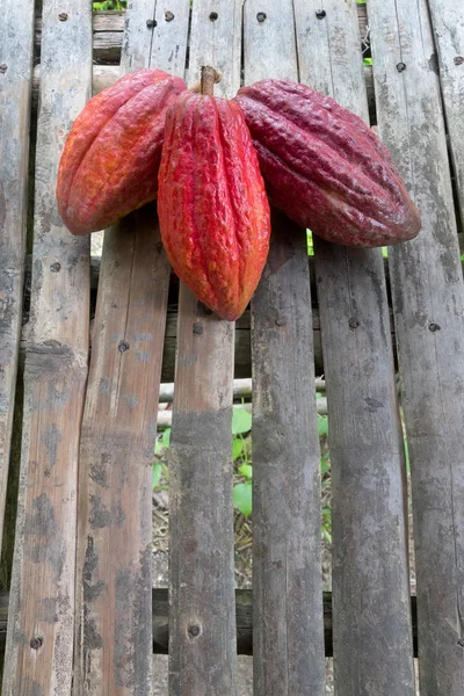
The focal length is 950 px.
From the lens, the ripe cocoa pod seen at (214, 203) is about 73.9 centimeters away.
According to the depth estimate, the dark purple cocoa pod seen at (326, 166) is 77.6 centimeters from the camera.
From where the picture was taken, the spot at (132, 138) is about 78.2 centimeters away.
